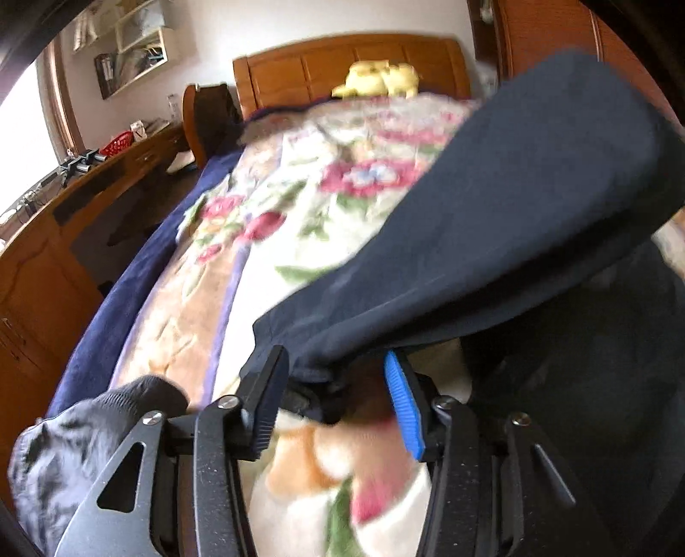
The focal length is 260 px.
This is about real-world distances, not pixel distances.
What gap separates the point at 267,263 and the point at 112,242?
95.6 centimetres

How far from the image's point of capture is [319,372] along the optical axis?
129mm

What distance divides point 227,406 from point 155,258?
0.40 m

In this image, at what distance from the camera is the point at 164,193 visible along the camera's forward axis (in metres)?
0.92

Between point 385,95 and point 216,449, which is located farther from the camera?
point 385,95

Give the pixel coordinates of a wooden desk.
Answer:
(64, 240)

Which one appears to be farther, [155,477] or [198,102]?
[198,102]

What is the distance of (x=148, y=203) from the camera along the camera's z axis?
90.5cm

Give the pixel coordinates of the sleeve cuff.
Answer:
(317, 381)

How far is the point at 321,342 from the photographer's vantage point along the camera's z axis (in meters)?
0.12

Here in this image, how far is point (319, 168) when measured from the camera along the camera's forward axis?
506 millimetres

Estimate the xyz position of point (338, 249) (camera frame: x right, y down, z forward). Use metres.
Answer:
(0.003, -0.044, 0.298)

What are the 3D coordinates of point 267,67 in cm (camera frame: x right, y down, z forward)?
(-37.9, -121.9, 105.0)

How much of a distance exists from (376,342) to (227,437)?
71 mm

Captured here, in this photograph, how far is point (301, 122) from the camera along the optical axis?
3.124 ft

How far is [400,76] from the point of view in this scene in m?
0.94

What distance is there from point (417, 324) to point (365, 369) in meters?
0.10

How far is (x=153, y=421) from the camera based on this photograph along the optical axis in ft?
0.20

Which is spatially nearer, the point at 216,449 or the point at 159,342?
the point at 216,449
